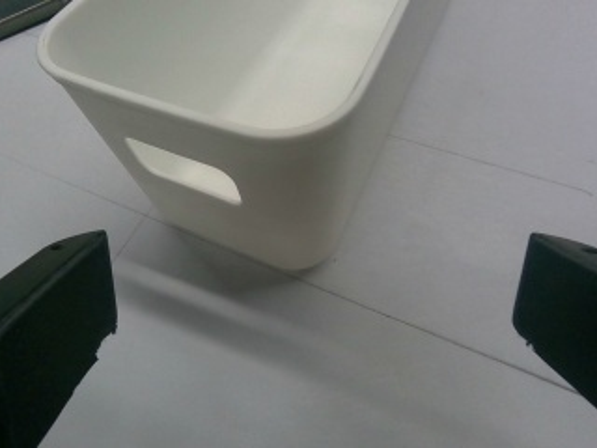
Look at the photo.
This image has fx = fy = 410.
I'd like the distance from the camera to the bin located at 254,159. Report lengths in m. 0.101
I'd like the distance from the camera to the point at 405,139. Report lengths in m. 0.215
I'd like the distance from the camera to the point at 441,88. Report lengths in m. 0.232
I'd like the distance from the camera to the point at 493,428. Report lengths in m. 0.148
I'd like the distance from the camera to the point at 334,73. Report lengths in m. 0.237
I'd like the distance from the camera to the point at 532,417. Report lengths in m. 0.150
